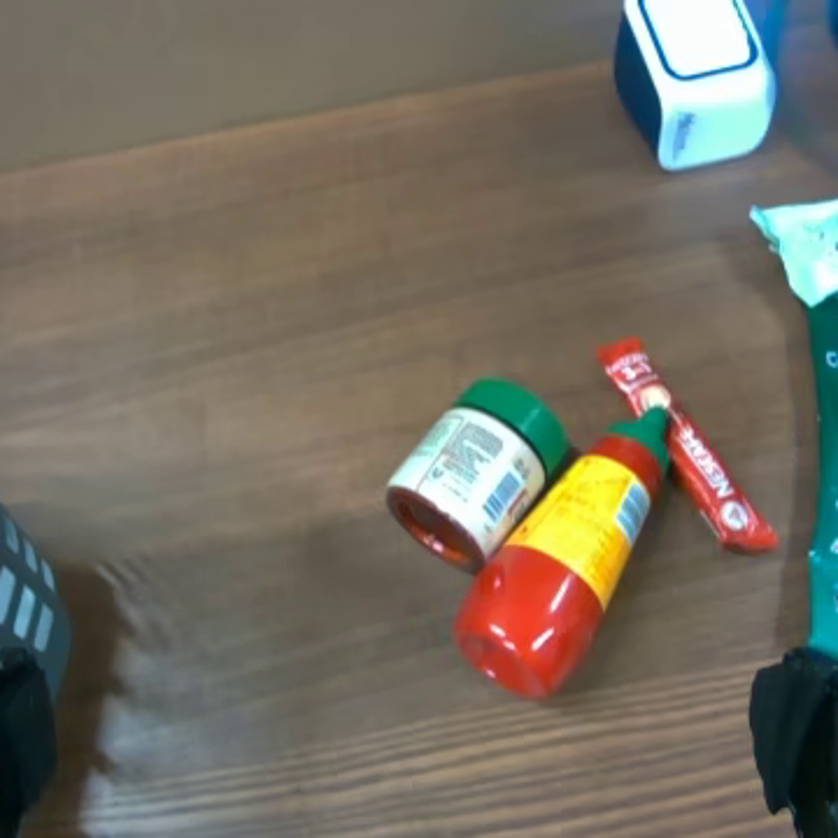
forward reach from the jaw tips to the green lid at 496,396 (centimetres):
29.0
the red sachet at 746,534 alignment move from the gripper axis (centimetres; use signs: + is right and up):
(+17.7, -15.8)
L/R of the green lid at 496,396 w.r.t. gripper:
right
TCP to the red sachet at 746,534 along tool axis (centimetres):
26.3
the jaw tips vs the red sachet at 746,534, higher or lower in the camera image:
lower
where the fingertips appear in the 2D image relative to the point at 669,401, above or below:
below
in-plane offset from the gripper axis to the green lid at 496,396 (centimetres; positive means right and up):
(+4.4, -9.1)
